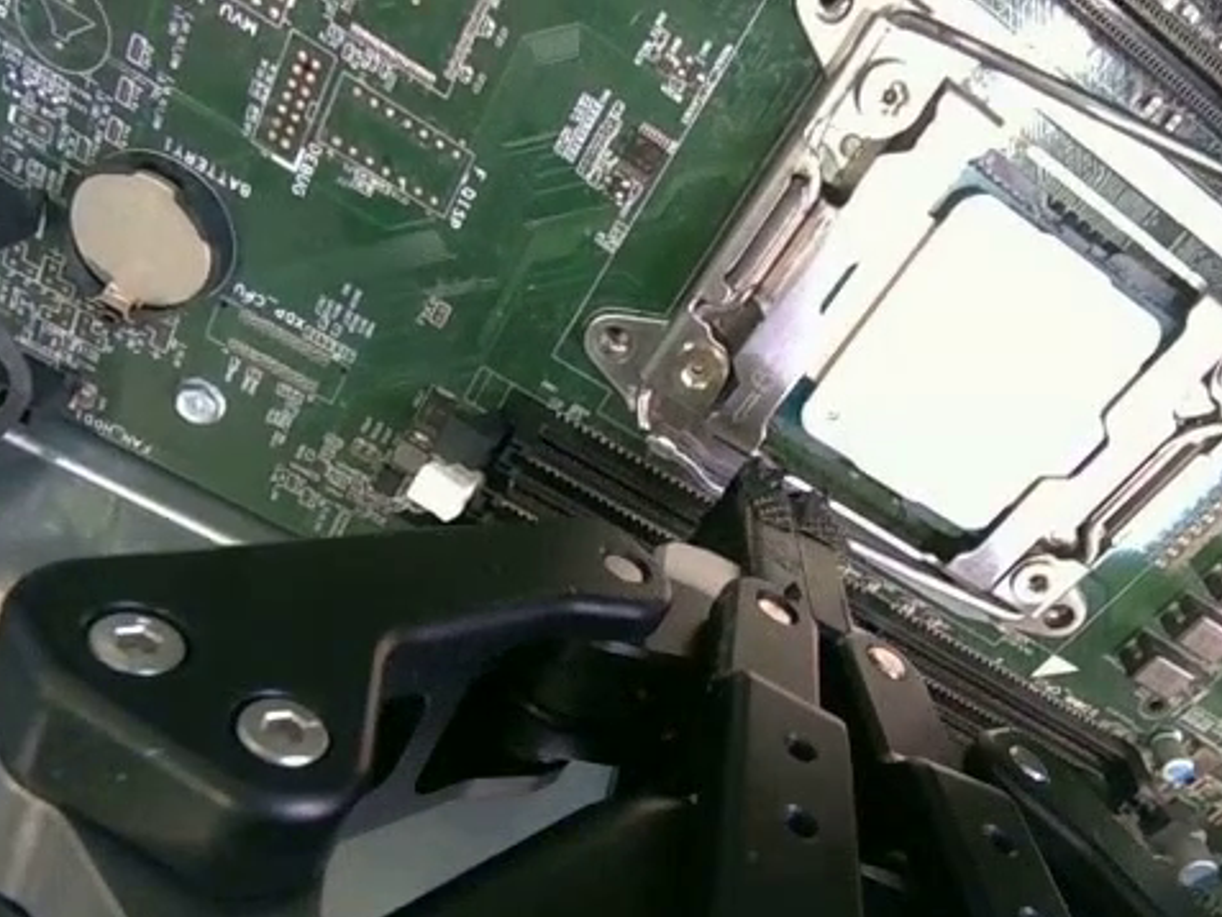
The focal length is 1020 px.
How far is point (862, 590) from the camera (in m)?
0.183
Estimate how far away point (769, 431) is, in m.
0.161
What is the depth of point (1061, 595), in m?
0.181
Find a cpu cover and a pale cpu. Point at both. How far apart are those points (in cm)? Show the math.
Cpu cover: at (1215, 408), depth: about 15.9 cm
Pale cpu: at (995, 344), depth: about 14.8 cm
Offset across the image: about 3.9 cm
Depth offset = 15.9 - 14.8 = 1.1 cm
Distance = sqrt(offset across the image^2 + depth offset^2) = sqrt(3.9^2 + 1.1^2) = 4.1 cm
